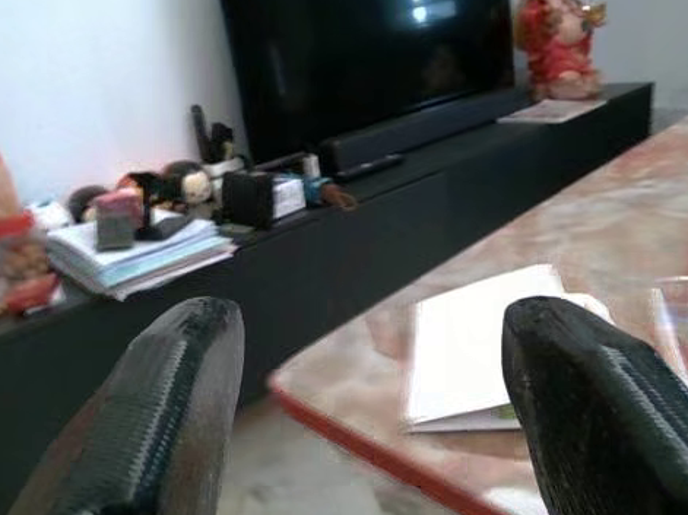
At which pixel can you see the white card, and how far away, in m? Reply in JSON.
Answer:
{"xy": [481, 349], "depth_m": 0.307}

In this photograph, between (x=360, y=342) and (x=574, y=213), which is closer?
(x=360, y=342)

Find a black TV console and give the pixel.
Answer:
(342, 218)

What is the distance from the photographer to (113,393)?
66mm

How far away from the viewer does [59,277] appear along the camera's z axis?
1.02 metres

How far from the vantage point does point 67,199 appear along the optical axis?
126.2 centimetres

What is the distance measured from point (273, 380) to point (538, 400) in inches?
10.88

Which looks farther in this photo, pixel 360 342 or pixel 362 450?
pixel 360 342

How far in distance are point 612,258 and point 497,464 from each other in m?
0.24

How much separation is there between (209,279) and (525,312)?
3.225 feet

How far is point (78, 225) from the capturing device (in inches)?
43.69

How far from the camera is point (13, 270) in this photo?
39.50 inches

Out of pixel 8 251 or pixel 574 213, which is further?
pixel 8 251

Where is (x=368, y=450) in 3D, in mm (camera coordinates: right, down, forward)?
(12, 93, 284)

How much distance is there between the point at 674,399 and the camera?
66 mm

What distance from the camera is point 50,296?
3.090ft

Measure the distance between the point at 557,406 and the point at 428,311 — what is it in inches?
11.05

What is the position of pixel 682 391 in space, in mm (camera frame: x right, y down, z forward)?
(38, 15, 67)

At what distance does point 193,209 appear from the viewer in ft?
4.33
